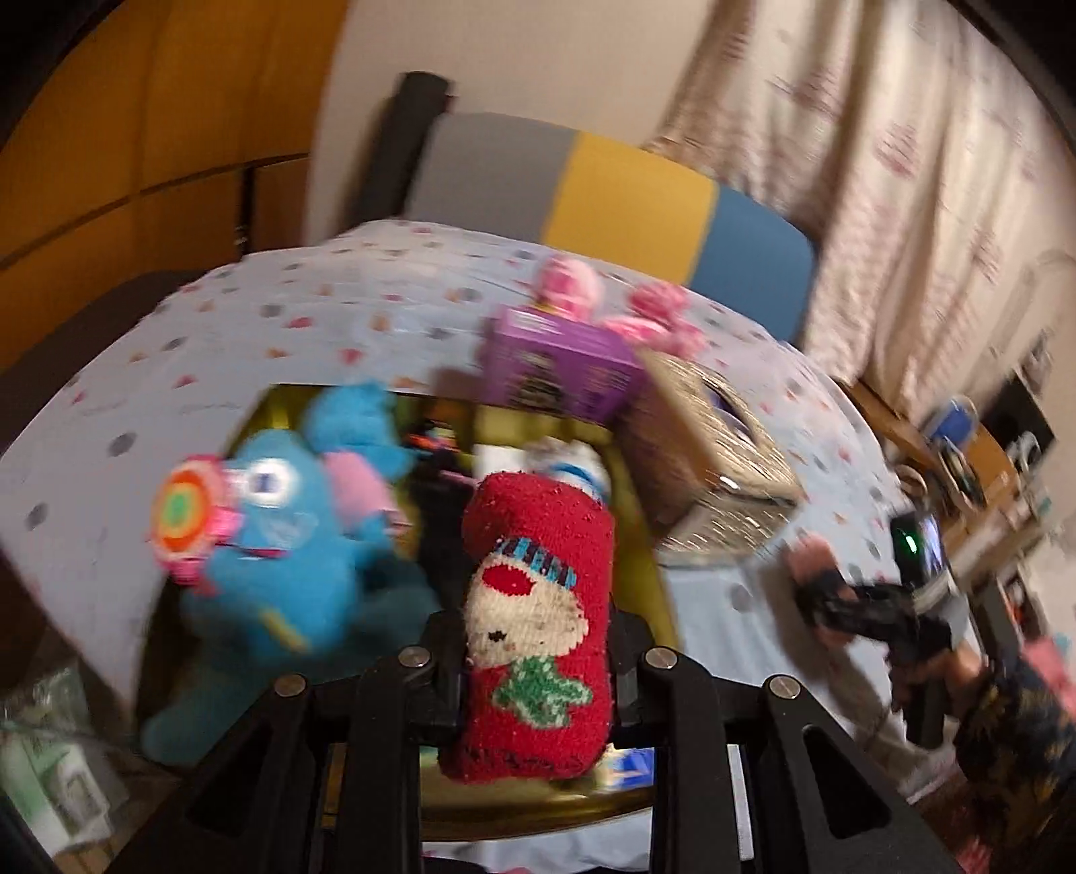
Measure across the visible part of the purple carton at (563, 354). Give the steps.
Physical span ≈ 8.4 cm
Endpoints: (552, 414), (570, 318)
Span in pixels = √((570 − 552)² + (414 − 318)²) = 98 px
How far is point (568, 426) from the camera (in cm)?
32.9
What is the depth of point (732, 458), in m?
0.262
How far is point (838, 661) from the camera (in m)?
0.284
